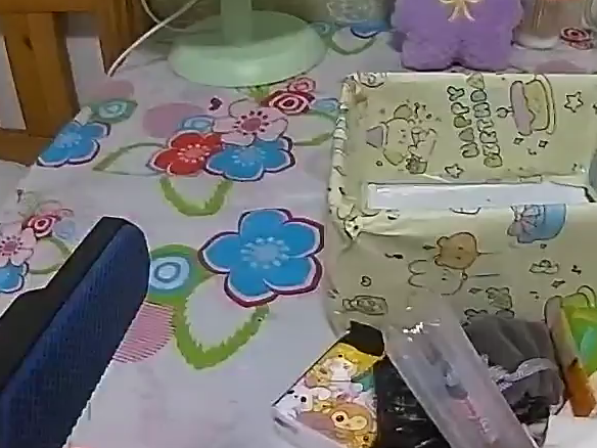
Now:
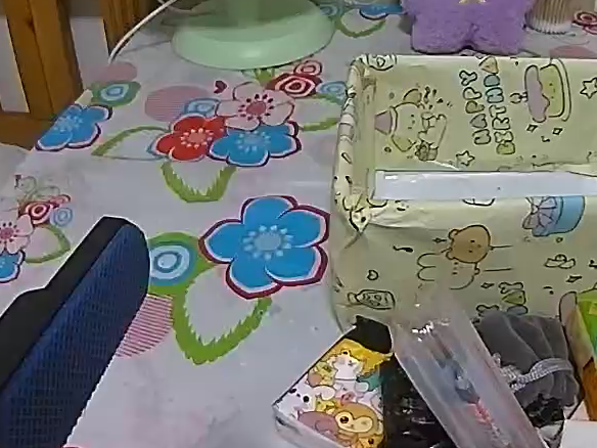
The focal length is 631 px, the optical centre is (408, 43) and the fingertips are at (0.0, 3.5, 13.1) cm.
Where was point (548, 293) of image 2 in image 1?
[534, 297]
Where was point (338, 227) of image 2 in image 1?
[332, 236]
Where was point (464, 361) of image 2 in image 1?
[453, 359]
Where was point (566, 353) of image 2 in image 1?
[551, 353]
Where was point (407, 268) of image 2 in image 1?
[398, 274]
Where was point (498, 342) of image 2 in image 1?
[486, 343]
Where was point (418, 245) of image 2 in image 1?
[409, 253]
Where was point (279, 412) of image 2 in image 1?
[278, 413]
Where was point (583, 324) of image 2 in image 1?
[567, 326]
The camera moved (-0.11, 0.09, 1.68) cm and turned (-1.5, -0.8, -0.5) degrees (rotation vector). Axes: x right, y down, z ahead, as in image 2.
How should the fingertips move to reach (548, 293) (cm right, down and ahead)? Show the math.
In image 1: (534, 297)
Lens distortion: too large to triangulate
Estimated depth ≈ 29.8 cm
Right of the camera ≈ 7.1 cm
Down from the camera ≈ 12.7 cm
Offset = (right, down, depth) - fingertips = (7.1, 12.7, 29.8) - (0.0, 3.5, 13.1) = (7.1, 9.2, 16.7) cm
Between the fingers? no
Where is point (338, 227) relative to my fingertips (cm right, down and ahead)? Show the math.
In image 1: (332, 236)
Lens distortion: too large to triangulate
Estimated depth ≈ 27.7 cm
Right of the camera ≈ -3.2 cm
Down from the camera ≈ 8.4 cm
Offset = (right, down, depth) - fingertips = (-3.2, 8.4, 27.7) - (0.0, 3.5, 13.1) = (-3.2, 4.9, 14.6) cm
Between the fingers? no
